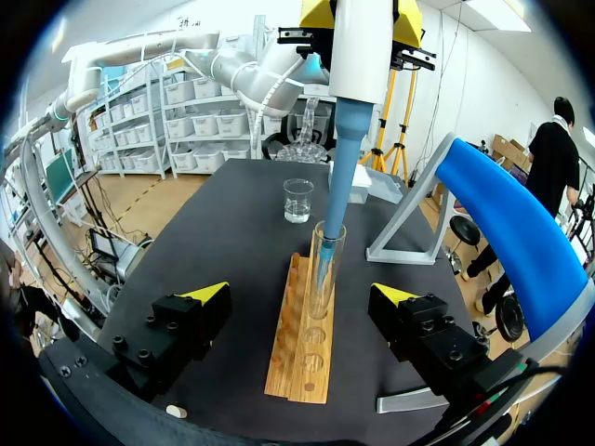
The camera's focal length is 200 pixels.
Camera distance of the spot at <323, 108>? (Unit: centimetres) That's 147 cm.
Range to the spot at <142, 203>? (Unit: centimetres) That's 170 cm.
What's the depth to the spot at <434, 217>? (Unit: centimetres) Depth: 182 cm.
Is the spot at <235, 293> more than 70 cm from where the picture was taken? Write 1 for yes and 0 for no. 0
